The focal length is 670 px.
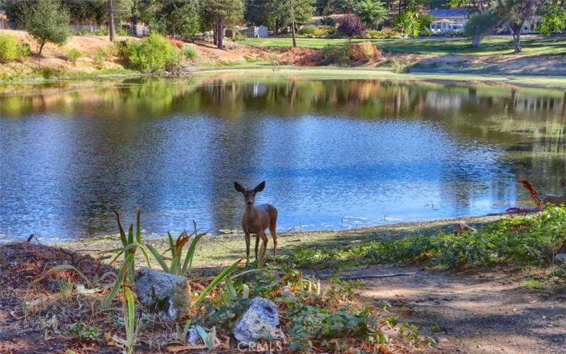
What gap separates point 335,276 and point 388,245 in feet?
10.6

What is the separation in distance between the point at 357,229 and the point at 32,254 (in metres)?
9.58

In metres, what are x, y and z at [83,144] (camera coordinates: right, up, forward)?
(-8.34, 1.38, 28.08)

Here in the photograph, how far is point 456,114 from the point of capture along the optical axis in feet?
138

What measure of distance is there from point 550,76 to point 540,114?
30552mm

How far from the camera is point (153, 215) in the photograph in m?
17.1

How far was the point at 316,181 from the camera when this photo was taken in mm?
21594

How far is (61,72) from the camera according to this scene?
2665 inches

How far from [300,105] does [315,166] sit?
22.8m

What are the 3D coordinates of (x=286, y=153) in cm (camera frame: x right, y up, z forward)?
(13, 92, 2686)

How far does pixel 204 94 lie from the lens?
53.5m

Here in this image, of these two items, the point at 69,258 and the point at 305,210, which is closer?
the point at 69,258

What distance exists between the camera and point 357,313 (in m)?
5.59

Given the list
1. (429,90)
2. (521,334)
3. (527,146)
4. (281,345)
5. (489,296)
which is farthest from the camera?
(429,90)

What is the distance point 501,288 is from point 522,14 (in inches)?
510

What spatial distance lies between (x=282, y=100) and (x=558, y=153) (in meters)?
25.5

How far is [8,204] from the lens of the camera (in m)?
17.7

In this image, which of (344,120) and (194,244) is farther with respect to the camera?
(344,120)

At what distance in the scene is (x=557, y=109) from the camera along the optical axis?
45.1 m

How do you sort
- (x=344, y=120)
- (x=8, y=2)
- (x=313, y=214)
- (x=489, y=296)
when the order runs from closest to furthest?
1. (x=489, y=296)
2. (x=313, y=214)
3. (x=344, y=120)
4. (x=8, y=2)

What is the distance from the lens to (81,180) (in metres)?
21.1

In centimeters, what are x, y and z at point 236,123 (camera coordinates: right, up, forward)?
(-248, 286, 3588)

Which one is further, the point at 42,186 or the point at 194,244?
the point at 42,186
